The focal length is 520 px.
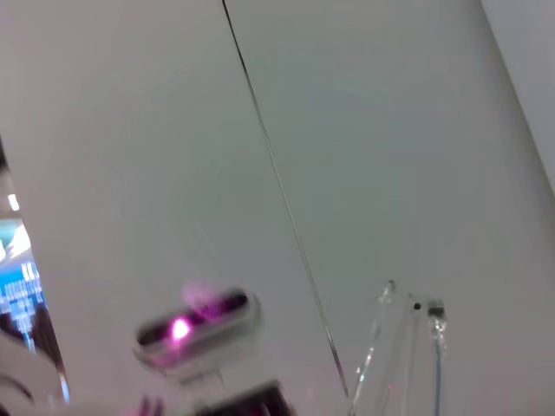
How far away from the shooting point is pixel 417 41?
0.736 m

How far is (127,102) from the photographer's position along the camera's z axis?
743 mm

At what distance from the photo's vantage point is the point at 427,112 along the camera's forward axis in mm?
735

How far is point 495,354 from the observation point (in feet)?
2.422

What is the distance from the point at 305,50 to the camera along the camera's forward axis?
2.420 ft

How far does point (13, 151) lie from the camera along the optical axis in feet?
2.447

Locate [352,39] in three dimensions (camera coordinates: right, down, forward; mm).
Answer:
(97, -238, 737)

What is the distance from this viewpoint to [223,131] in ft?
2.425

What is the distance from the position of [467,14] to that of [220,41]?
346mm

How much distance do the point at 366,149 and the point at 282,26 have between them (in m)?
0.209

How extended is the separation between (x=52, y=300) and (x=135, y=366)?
0.488 feet

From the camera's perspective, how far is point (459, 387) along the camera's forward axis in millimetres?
740

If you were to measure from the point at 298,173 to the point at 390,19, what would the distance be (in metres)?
0.250

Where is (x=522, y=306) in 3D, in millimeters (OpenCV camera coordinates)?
(332, 135, 736)

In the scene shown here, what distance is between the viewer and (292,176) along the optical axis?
29.03 inches

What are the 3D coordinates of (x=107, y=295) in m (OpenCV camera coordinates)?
(-0.247, 0.122, 0.742)

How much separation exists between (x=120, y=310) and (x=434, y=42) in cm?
57.7

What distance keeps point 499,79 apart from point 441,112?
9.0 cm
